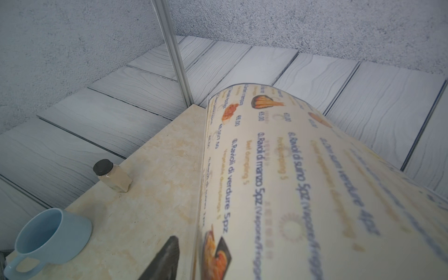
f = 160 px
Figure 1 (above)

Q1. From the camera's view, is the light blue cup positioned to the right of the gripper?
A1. nope

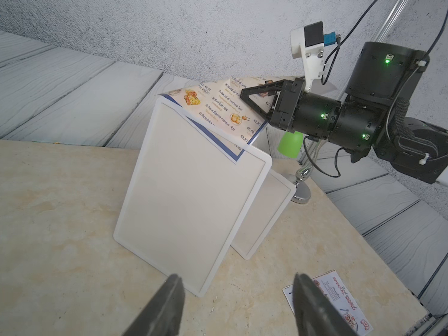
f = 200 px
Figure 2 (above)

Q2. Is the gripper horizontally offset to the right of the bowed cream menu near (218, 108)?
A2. yep

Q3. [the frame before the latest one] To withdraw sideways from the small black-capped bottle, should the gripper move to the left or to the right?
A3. right

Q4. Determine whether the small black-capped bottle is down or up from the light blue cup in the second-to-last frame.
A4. up

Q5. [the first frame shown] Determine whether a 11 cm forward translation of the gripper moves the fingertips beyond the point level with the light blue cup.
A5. nope

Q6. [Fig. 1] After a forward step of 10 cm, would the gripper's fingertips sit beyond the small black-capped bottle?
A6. nope

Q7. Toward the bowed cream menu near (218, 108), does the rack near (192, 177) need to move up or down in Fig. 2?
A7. up

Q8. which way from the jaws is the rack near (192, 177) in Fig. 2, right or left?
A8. left

